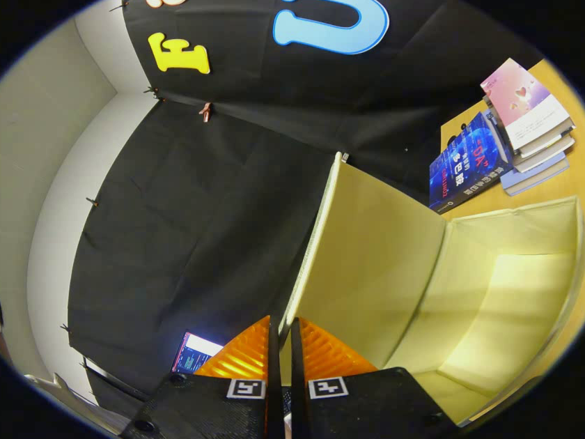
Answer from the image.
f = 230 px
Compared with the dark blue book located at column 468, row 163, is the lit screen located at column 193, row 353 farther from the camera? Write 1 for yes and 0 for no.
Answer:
1
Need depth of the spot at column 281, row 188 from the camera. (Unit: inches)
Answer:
38.0
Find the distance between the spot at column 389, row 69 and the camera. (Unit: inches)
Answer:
19.6
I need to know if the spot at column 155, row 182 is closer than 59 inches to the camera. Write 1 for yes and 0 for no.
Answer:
1
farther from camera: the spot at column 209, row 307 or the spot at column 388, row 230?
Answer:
spot at column 209, row 307
